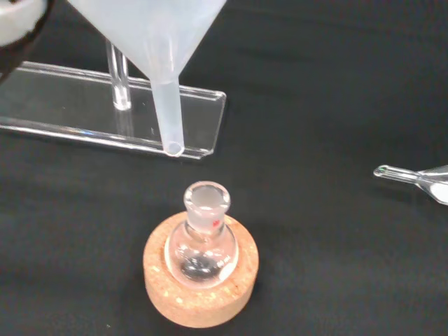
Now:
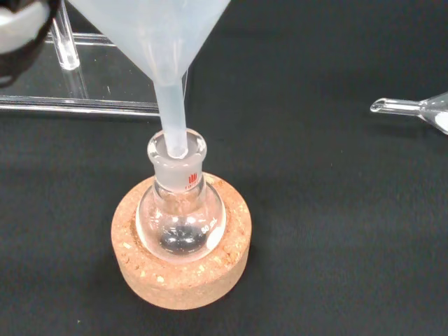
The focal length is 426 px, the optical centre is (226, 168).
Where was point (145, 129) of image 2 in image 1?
[179, 168]
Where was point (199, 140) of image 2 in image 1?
[224, 195]
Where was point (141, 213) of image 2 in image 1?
[169, 243]
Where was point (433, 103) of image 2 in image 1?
[429, 174]
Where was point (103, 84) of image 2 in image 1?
[148, 125]
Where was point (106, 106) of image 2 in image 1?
[148, 144]
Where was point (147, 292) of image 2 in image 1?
[166, 309]
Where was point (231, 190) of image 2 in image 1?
[245, 232]
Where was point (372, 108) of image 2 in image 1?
[375, 173]
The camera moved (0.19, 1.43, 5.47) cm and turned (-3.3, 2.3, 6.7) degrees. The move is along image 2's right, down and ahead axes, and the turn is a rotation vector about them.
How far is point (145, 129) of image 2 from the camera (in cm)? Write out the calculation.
In image 1: (179, 168)
Lens distortion: small
Corrected for the turn = (179, 168) rotated by (3.3, -2.3, -6.7) degrees = (160, 150)
Parallax in y = 150 − 129 = 21 px
Pixels from centre = 150 − 168 = -18 px
Depth = (focal length × move down − pixels from centre × move ahead) ÷ parallax = (426 × 1.43 − (-18) × 5.47) ÷ 21 = (609.18 − (-98.46)) ÷ 21 = 707.64 ÷ 21 = 33.7 cm
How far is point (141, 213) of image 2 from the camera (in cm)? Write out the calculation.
In image 1: (169, 243)
Lens distortion: small
Corrected for the turn = (169, 243) rotated by (3.3, -2.3, -6.7) degrees = (160, 225)
Parallax in x = 160 − 141 = 19 px
Pixels from centre = 160 − 226 = -66 px
Depth = (focal length × move right − pixels from centre × move ahead) ÷ parallax = (426 × 0.19 − (-66) × 5.47) ÷ 19 = (80.94 − (-361.02)) ÷ 19 = 441.96 ÷ 19 = 23.3 cm
